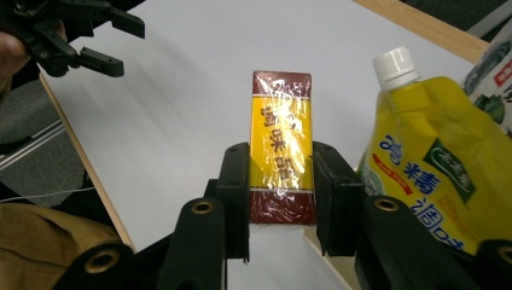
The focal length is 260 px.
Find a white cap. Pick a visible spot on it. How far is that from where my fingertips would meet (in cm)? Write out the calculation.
Where the fingertips would meet: at (276, 160), depth ≈ 11.2 cm
White cap: at (394, 64), depth ≈ 14.4 cm
Ahead = object depth - fingertip depth = 14.4 - 11.2 = 3.2 cm
Right of the fingertips ≈ 6.7 cm
Down from the fingertips ≈ -5.1 cm
Straight-line distance = √(ahead² + right² + down²) = √(3.2² + 6.7² + (-5.1)²) = 9.0 cm
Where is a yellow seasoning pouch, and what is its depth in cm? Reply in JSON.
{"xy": [436, 163], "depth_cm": 14.7}
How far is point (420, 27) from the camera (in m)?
0.427
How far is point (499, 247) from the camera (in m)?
0.056
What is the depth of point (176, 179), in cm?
35.0
